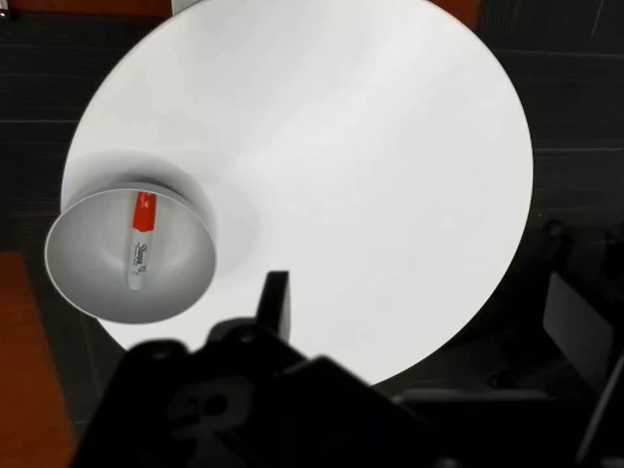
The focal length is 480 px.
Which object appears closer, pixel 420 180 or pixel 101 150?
pixel 101 150

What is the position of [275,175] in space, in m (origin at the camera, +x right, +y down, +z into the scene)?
(-0.043, -0.070, 0.569)

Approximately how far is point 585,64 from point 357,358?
3.882ft

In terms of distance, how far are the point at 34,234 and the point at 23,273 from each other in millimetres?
132

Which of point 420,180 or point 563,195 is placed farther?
point 563,195

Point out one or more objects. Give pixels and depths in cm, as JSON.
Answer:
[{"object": "grey bowl", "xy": [82, 259], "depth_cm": 54.1}, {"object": "round white table", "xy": [363, 150], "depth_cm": 57.2}]

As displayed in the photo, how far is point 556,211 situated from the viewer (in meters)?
1.624

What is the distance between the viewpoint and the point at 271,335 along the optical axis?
0.386 ft

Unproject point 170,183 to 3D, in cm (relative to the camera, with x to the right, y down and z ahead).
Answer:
(-16.1, -5.8, 55.2)

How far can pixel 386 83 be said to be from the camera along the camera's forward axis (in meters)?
0.535

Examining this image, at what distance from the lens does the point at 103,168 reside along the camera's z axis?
1.740ft

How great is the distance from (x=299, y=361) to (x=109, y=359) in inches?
65.00

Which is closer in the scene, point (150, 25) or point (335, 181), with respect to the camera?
point (335, 181)

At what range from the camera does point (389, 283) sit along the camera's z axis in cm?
68.2

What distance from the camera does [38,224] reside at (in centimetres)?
131.0

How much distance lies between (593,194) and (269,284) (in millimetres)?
1774

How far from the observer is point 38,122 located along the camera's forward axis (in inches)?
46.50

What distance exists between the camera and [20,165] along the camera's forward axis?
1225mm
